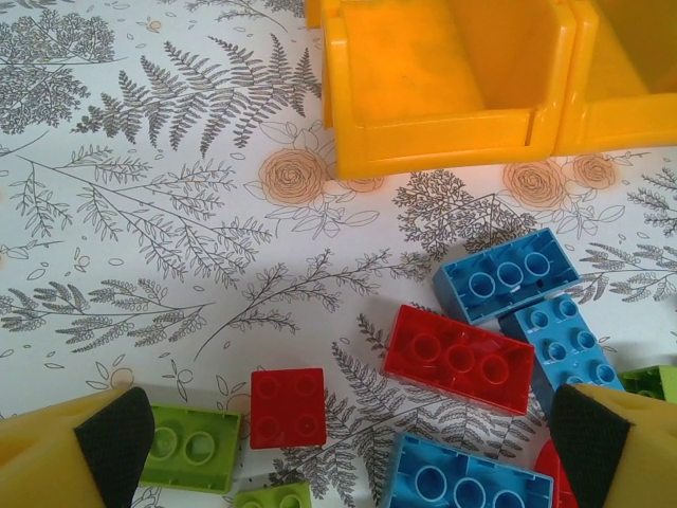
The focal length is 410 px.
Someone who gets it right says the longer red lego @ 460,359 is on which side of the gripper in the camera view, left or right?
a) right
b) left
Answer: a
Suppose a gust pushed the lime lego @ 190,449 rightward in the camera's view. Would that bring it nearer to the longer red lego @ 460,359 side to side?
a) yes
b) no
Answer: a
